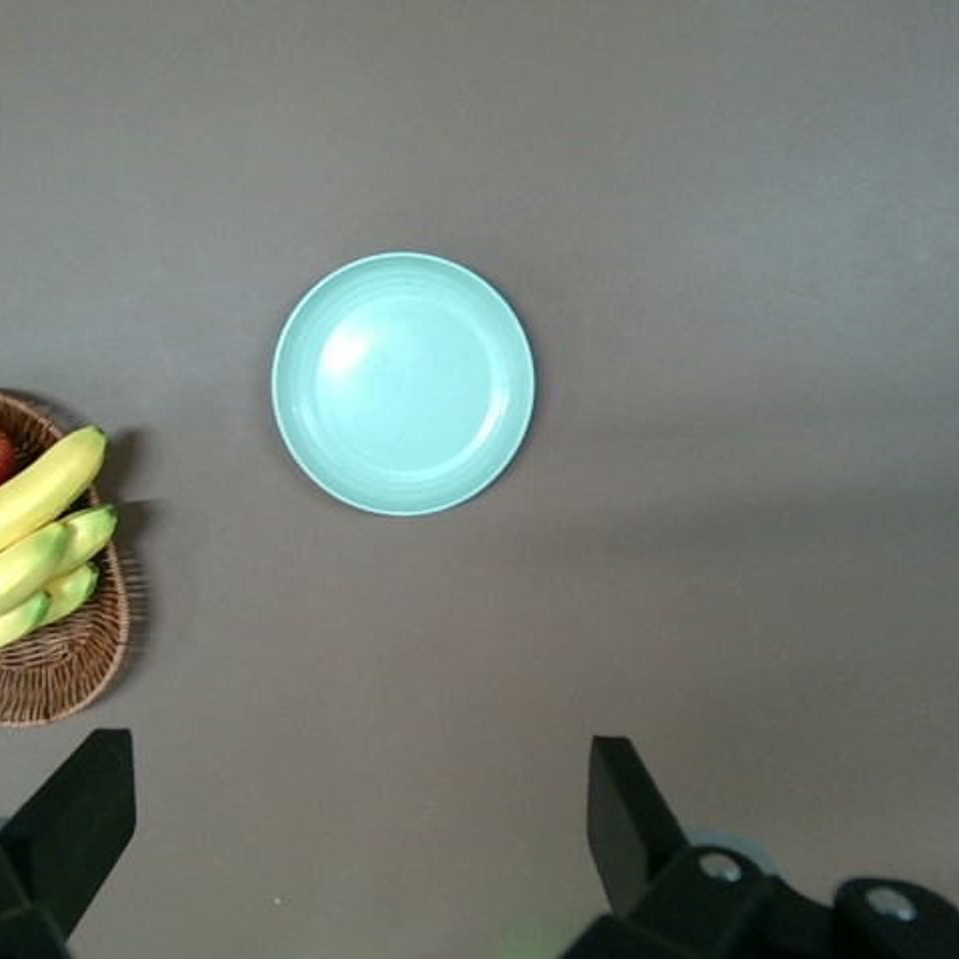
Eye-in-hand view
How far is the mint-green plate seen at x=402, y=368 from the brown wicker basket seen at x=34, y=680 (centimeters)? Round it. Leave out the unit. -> 40
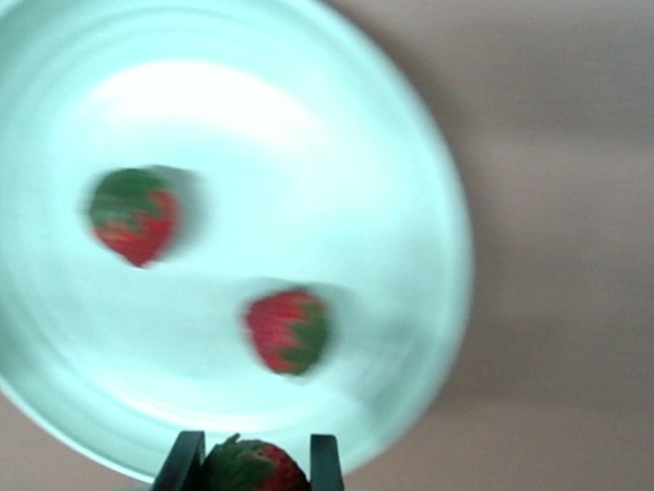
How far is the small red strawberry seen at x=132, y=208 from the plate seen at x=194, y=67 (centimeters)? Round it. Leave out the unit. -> 5
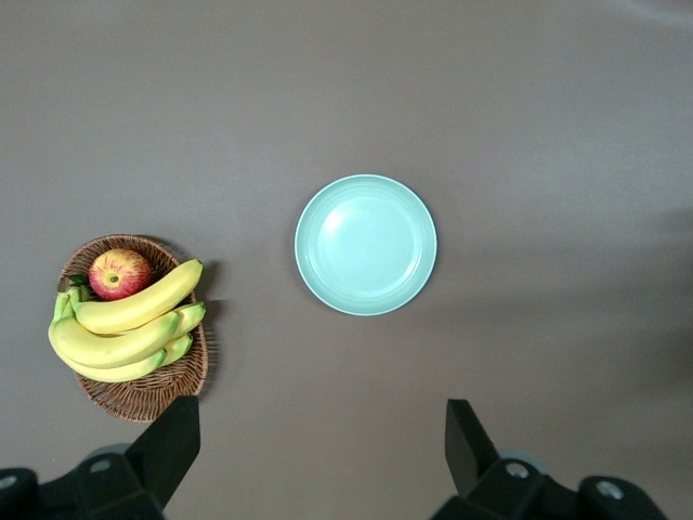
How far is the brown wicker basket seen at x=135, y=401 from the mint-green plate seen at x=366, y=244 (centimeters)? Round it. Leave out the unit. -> 42
